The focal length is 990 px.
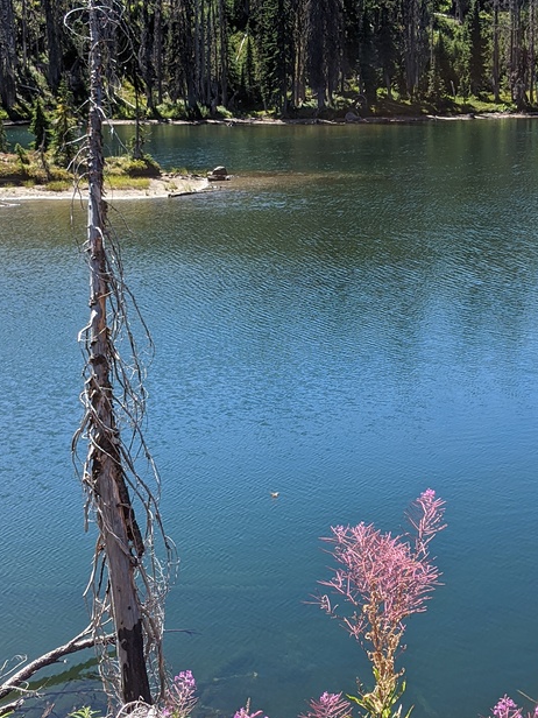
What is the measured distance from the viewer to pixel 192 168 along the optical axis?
4779cm

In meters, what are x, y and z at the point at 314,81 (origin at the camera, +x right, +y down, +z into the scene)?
(3.62, -21.87, 78.20)

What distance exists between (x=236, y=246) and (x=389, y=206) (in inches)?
325

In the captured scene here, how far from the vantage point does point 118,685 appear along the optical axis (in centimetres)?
839

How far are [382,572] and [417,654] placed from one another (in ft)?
16.8

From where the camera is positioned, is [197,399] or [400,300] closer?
[197,399]

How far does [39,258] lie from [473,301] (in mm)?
13089

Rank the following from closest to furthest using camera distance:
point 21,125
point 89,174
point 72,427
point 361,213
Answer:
point 89,174, point 72,427, point 361,213, point 21,125

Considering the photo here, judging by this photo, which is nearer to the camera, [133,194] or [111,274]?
[111,274]

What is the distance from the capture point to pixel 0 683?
9942 mm

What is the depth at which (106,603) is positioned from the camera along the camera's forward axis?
7868 mm

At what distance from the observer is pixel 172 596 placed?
11.7m

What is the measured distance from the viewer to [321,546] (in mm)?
12729

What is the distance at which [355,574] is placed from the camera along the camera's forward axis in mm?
5839

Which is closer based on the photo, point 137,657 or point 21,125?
point 137,657

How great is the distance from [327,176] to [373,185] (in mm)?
3845

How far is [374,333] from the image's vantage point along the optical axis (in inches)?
845

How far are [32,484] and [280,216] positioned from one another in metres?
21.9

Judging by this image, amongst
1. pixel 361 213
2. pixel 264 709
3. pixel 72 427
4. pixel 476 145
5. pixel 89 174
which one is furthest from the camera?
pixel 476 145

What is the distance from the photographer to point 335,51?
259 feet

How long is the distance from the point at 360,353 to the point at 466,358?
212 centimetres

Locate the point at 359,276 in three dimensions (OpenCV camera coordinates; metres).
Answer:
(2.41, -2.20, 26.52)

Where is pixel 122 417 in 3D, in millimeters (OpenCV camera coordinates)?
(-1198, 482, 8156)
